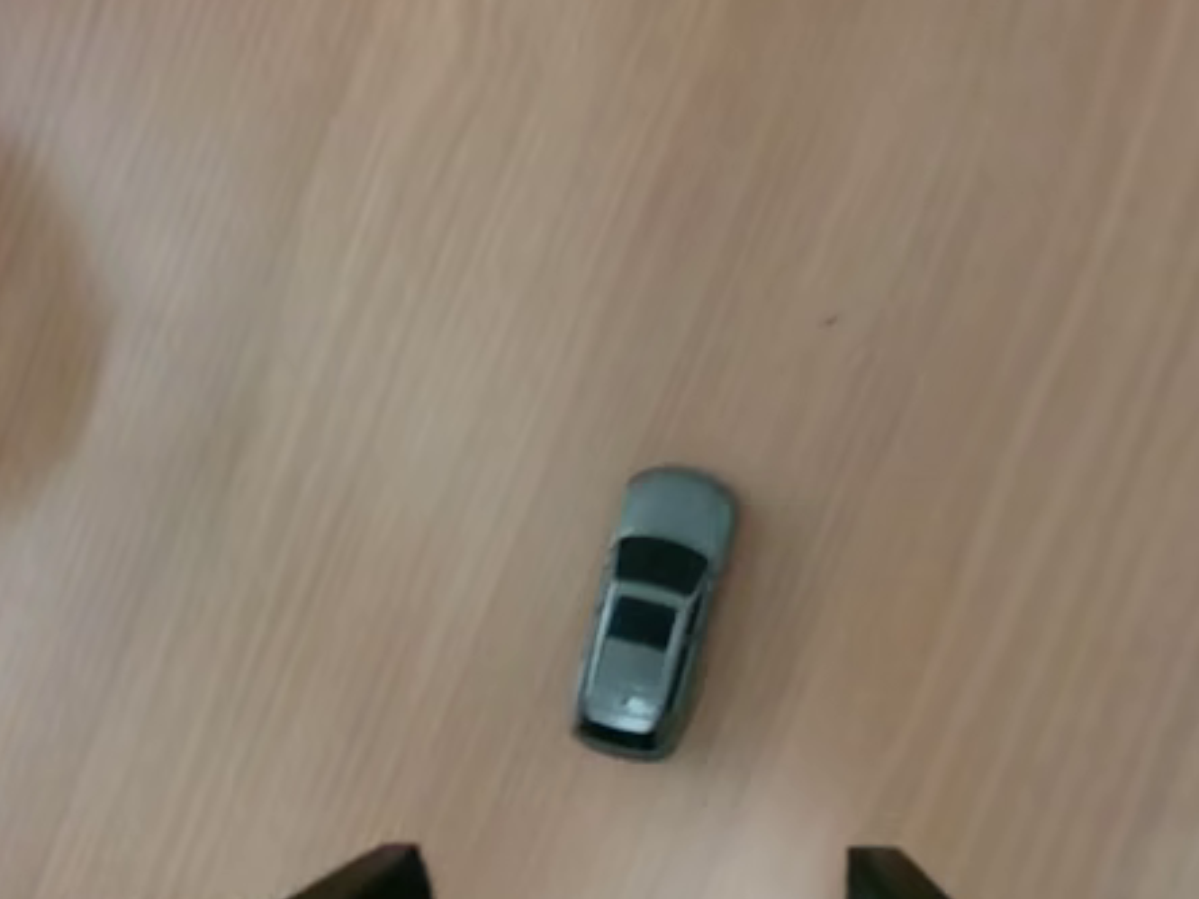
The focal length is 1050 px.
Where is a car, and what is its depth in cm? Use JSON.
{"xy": [671, 549], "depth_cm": 23.6}
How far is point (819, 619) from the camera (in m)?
0.249
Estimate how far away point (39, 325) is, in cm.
27.5
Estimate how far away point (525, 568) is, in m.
0.258
